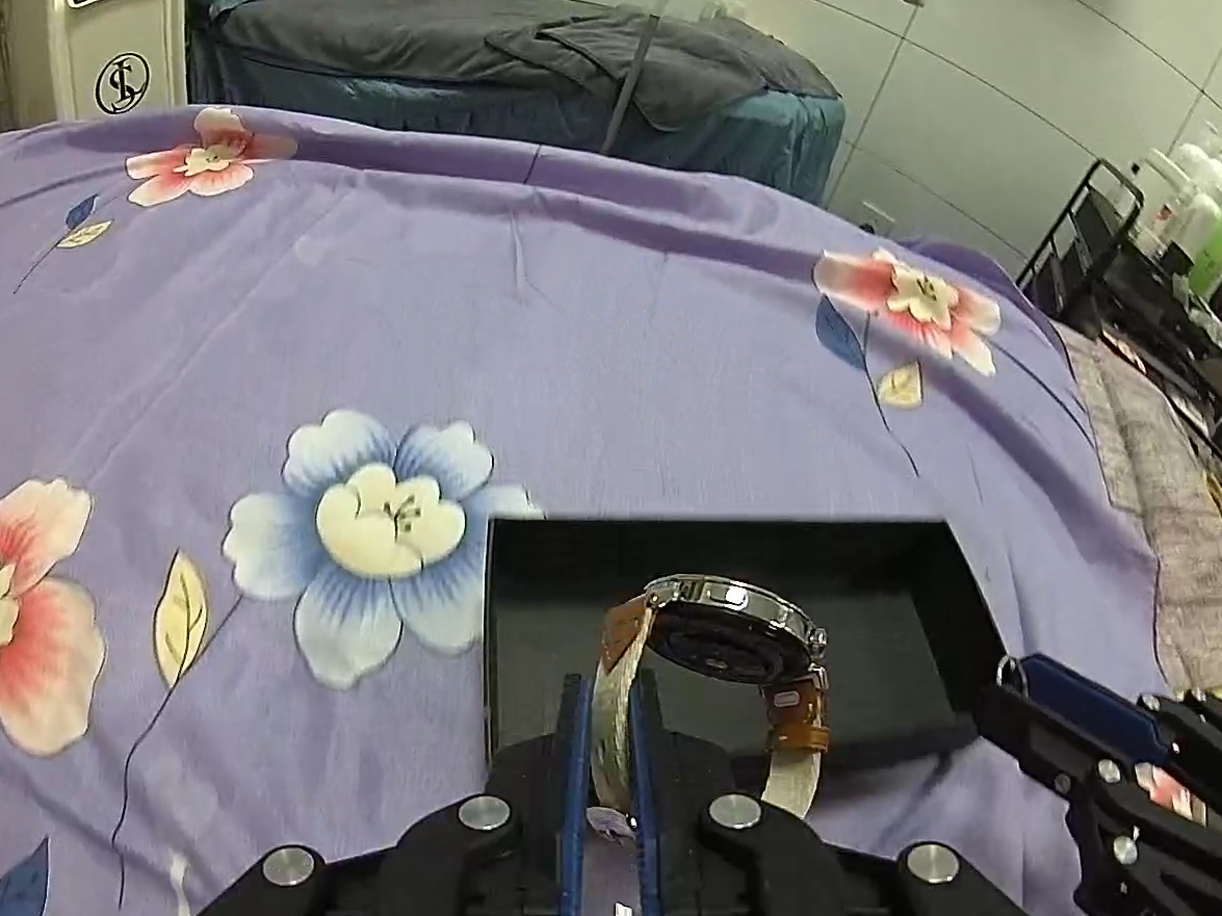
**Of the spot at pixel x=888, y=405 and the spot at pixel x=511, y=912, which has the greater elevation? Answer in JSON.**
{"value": "spot at pixel x=511, y=912"}

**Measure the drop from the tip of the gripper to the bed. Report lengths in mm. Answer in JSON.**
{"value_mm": 103}

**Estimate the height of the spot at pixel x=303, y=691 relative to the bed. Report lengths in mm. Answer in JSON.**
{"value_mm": 0}

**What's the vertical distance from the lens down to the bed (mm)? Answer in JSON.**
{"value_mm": 226}

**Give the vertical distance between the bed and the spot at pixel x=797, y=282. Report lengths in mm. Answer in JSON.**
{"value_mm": 30}

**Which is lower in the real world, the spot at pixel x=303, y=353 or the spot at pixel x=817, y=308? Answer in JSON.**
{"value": "spot at pixel x=303, y=353"}

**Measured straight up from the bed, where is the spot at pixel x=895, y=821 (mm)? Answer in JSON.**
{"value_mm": 19}

